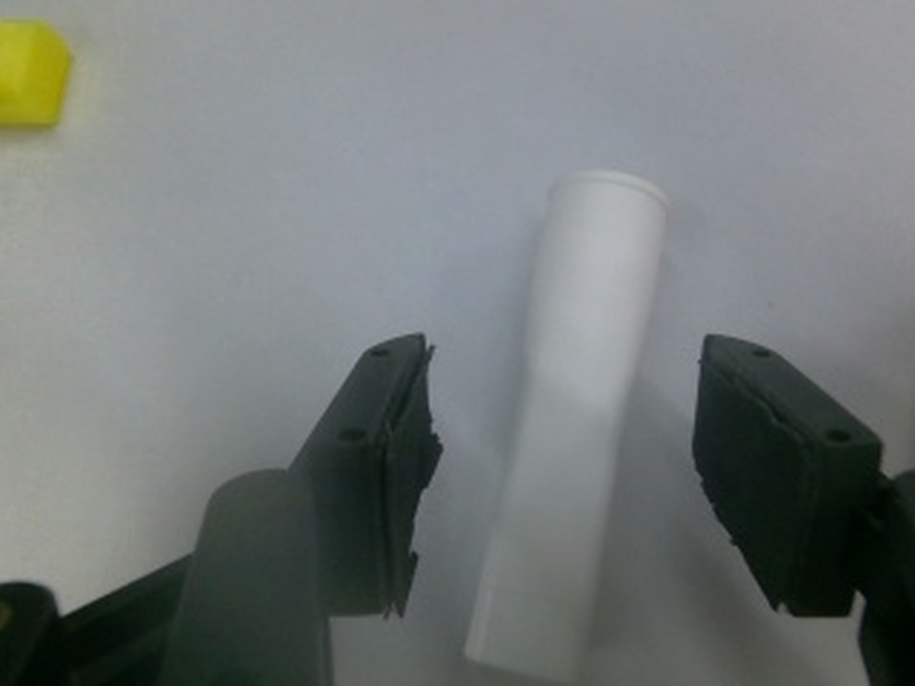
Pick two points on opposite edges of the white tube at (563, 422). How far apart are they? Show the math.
True size ≈ 1.7 cm
Edge pixels: (523, 415), (618, 432)
Size in pixels = √((618 - 523)² + (432 - 415)²) = 97 px
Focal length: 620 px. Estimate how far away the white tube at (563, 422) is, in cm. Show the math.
Depth = focal length × true size / size in pixels = 620 × 1.7 / 97 = 10.9 cm
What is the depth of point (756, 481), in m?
0.080
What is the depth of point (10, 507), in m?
0.131
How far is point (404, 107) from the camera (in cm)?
15.0
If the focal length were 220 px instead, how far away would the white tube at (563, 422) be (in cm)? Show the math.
Depth = focal length × true size / size in pixels = 220 × 1.7 / 97 = 3.9 cm
